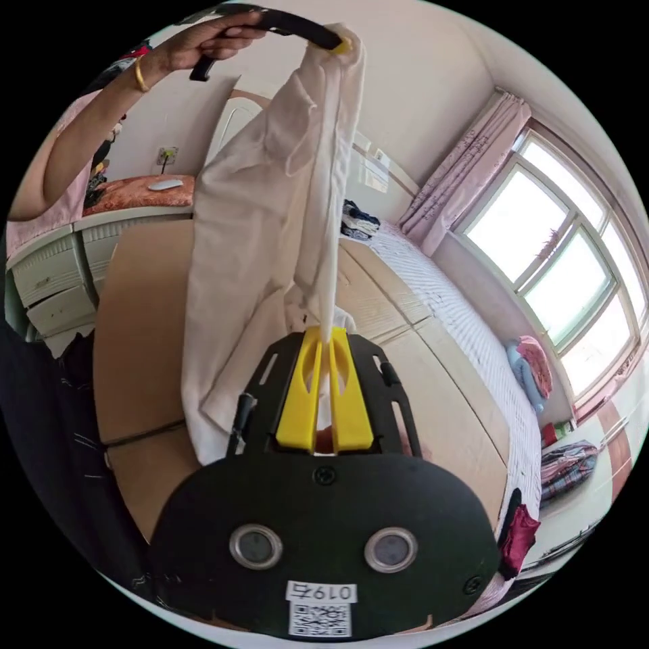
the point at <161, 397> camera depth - 0.17 m
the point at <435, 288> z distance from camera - 1.19 m
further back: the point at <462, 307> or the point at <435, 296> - The point at <462, 307>
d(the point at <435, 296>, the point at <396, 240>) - 0.72 m
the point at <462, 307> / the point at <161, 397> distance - 1.75 m
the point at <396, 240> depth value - 1.48 m
